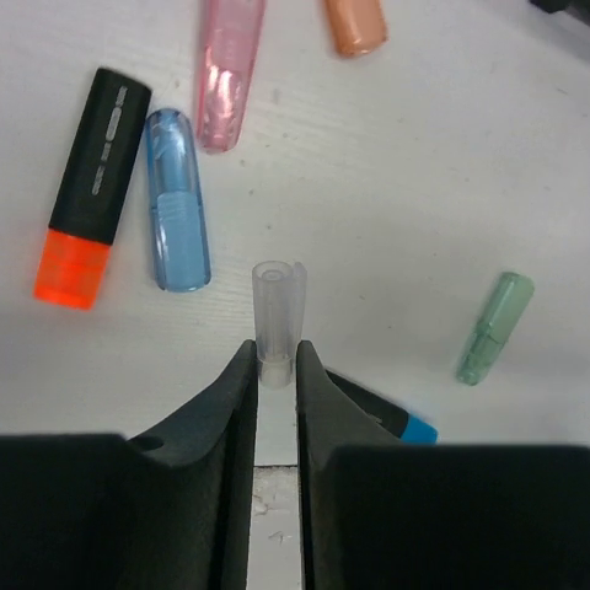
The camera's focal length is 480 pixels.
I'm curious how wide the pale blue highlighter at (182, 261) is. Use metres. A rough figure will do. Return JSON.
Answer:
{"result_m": 0.02}
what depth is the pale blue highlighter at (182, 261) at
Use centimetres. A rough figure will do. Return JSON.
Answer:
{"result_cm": 23}
